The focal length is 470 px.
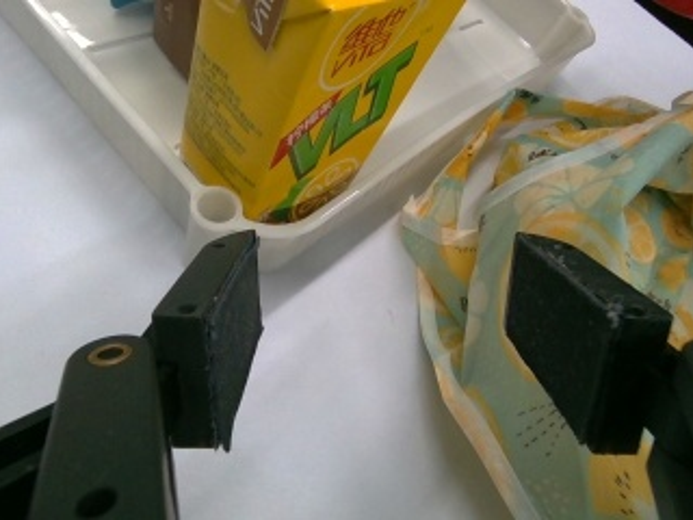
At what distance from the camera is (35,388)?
0.464ft

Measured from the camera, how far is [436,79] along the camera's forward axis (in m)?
0.293

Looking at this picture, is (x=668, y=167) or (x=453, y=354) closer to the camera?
(x=453, y=354)

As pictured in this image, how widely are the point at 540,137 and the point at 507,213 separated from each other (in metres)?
0.050

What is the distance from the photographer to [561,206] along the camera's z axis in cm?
15.0

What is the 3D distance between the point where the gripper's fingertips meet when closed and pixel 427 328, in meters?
0.094

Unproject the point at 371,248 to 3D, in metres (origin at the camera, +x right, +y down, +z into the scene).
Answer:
(0.011, -0.005, 0.213)

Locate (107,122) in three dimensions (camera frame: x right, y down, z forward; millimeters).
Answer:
(-92, -53, 178)

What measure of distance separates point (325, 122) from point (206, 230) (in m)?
0.050

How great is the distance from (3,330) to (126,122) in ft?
0.254

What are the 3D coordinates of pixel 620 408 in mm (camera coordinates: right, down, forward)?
(44, 24, 76)

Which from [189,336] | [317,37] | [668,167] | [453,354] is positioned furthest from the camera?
[668,167]

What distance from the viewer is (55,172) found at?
6.97 inches

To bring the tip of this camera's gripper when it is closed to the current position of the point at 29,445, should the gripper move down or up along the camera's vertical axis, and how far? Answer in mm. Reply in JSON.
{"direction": "down", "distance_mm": 23}

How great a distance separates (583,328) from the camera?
80mm

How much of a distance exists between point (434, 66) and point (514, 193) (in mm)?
162

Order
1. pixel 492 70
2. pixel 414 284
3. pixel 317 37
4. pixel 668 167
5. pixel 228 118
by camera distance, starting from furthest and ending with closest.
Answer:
pixel 492 70 > pixel 668 167 > pixel 414 284 > pixel 228 118 > pixel 317 37

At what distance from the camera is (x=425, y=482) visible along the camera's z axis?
170mm

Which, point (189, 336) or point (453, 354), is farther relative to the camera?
point (453, 354)

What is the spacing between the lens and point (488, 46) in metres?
0.335

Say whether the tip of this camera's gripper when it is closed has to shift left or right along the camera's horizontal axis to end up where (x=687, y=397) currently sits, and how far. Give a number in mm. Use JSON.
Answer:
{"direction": "right", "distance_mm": 38}

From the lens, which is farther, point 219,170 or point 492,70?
point 492,70

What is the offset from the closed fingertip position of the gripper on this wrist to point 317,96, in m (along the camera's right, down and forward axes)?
(-0.016, -0.046, 0.016)

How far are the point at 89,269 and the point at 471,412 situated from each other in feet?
0.478

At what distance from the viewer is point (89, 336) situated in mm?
154

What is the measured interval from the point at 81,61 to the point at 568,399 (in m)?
0.176

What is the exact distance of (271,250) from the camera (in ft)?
0.536
